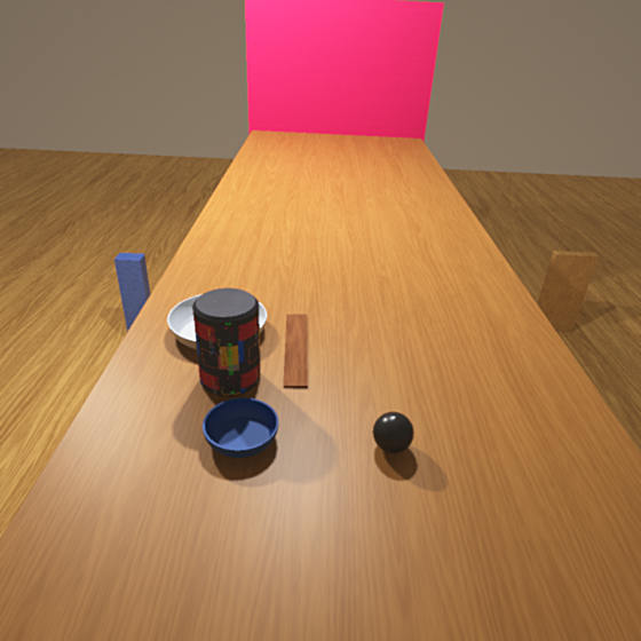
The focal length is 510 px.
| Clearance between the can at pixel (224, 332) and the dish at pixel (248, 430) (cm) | 2.7 |
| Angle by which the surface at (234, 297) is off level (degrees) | 0 |
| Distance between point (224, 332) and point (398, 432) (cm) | 21.1 |
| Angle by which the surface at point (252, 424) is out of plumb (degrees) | 89 |
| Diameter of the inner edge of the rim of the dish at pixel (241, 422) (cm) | 7.5 |
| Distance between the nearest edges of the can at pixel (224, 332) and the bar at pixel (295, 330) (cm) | 2.9 |
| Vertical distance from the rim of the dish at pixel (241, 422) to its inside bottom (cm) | 1.9 |
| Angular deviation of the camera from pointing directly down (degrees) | 58 |
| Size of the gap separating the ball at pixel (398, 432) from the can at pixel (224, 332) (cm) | 15.7 |
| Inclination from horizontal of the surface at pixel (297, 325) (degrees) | 0 |
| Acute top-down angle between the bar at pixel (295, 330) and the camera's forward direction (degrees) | 3 |
